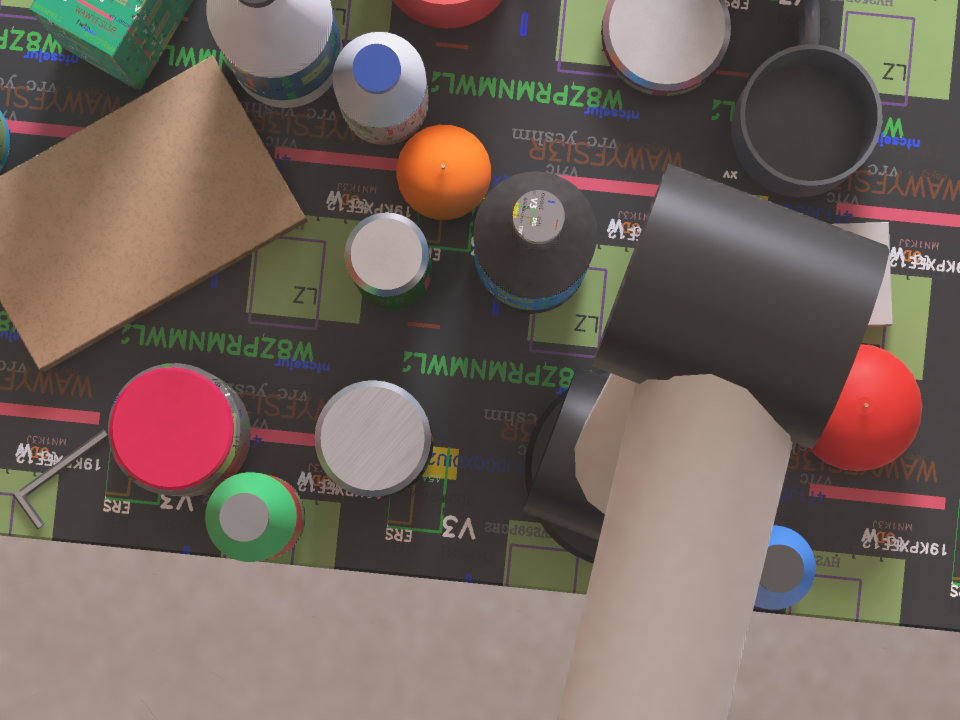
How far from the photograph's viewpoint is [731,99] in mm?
2191

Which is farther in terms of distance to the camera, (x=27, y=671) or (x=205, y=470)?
(x=27, y=671)

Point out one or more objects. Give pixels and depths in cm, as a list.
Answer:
- can [388,260]: 205.2 cm
- bottle [534,241]: 188.6 cm

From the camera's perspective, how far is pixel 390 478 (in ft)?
6.79

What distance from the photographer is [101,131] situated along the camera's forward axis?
2.16 meters

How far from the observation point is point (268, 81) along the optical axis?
2059 millimetres

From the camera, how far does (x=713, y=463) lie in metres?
1.46

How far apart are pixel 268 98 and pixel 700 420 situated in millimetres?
755

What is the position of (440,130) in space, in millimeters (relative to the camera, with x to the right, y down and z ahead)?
(-26, -151, 2144)

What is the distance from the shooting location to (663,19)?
215.9 centimetres

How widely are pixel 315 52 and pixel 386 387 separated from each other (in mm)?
218

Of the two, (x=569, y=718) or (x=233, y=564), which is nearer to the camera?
(x=569, y=718)

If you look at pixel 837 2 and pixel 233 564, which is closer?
pixel 837 2

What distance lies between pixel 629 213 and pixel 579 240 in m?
0.22

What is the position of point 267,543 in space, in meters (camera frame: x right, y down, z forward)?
(-0.133, 0.115, 2.038)

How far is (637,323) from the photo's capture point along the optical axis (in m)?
1.45

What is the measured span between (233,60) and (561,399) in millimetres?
324

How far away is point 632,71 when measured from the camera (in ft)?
7.08
